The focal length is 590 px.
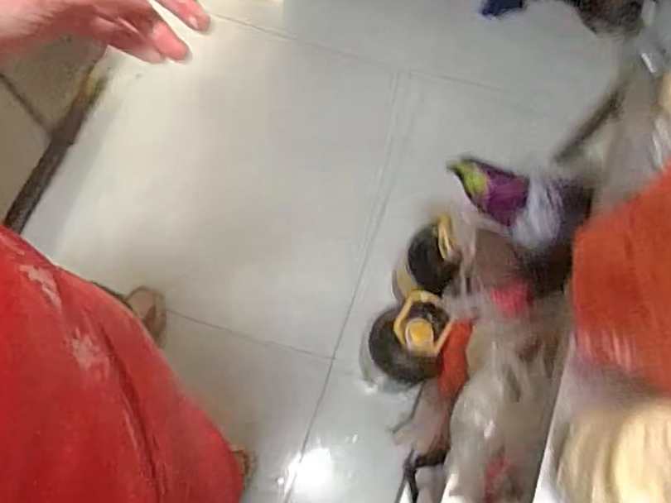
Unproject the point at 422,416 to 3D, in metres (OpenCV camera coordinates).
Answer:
(0.176, 0.333, 1.186)

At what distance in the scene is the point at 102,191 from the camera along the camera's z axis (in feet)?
4.928

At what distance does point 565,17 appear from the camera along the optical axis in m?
1.659

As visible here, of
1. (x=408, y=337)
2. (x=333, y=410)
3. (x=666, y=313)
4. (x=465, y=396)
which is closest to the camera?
(x=666, y=313)

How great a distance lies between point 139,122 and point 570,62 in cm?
123.1

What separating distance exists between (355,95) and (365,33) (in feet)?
1.417

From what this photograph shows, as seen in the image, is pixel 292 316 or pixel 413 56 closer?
pixel 292 316

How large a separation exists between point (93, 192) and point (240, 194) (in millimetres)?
371

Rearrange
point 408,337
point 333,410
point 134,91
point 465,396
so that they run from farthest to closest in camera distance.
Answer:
point 134,91 → point 333,410 → point 408,337 → point 465,396

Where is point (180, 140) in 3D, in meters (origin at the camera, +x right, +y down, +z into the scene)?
(-0.410, -0.294, 1.552)

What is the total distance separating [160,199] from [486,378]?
1013 millimetres

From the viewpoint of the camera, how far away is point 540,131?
1.812 meters

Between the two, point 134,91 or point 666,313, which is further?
point 134,91

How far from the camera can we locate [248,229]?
1529 millimetres

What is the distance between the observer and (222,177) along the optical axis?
1.559 m

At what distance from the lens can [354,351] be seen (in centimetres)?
134.4

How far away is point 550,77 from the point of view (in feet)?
5.774

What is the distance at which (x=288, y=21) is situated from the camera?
6.259ft

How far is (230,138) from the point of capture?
1574 mm

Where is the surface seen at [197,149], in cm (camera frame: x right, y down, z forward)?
(-36.5, -27.1, 155.8)

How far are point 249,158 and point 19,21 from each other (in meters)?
1.304

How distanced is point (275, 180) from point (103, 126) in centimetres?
46.9
